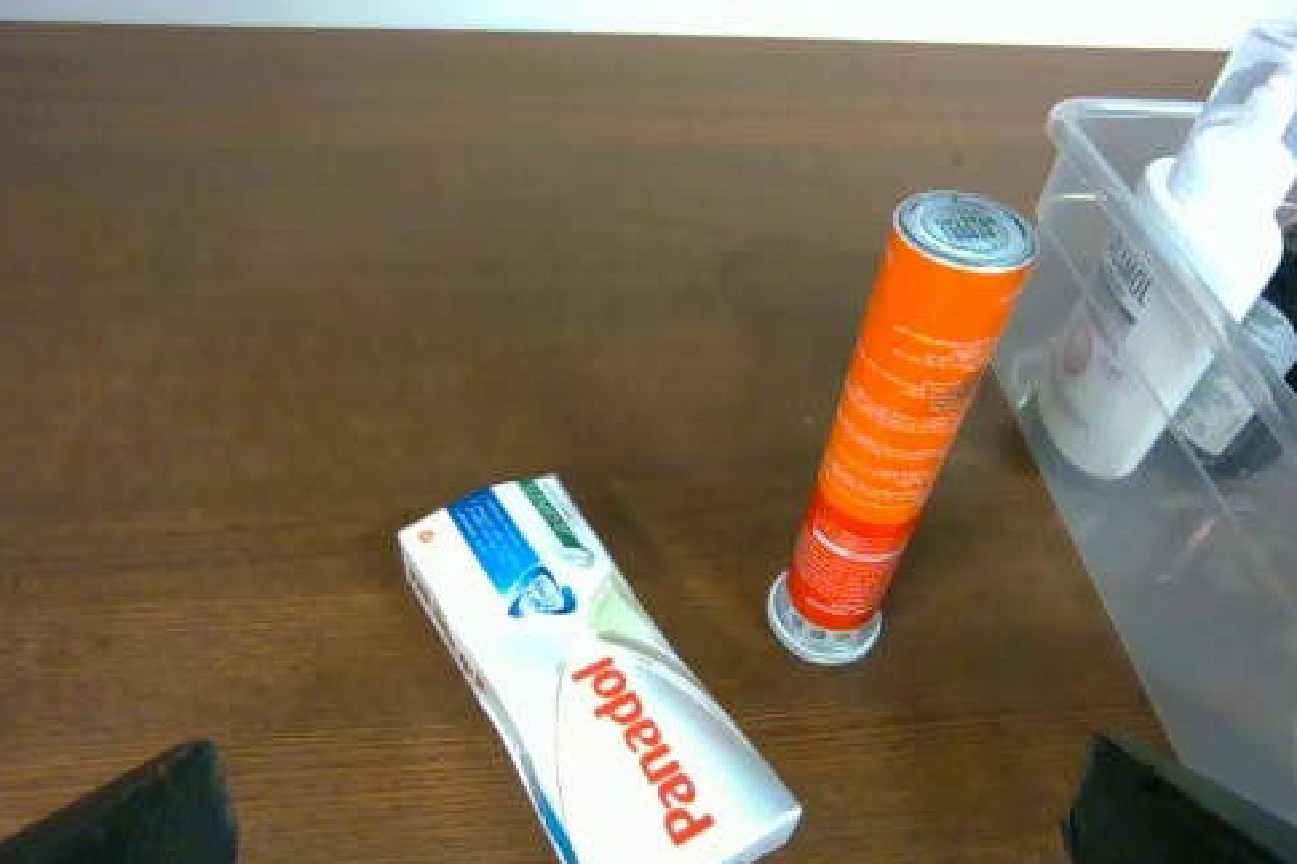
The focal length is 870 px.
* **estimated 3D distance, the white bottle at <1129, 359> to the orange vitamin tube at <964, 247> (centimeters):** 15.0
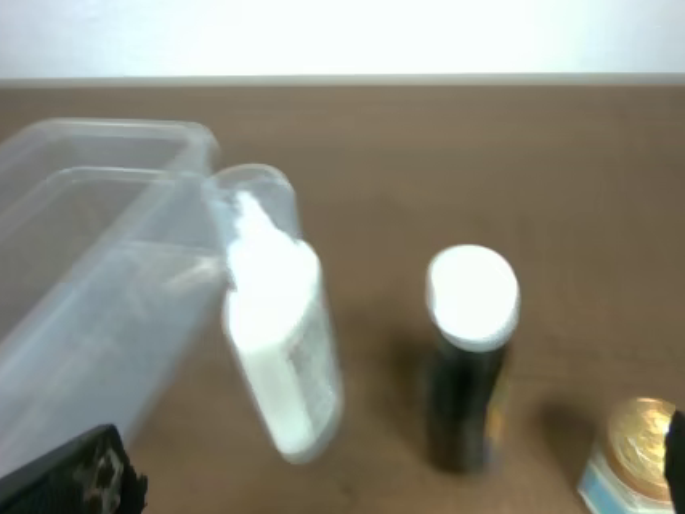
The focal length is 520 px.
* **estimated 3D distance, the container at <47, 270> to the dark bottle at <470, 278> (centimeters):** 30.4
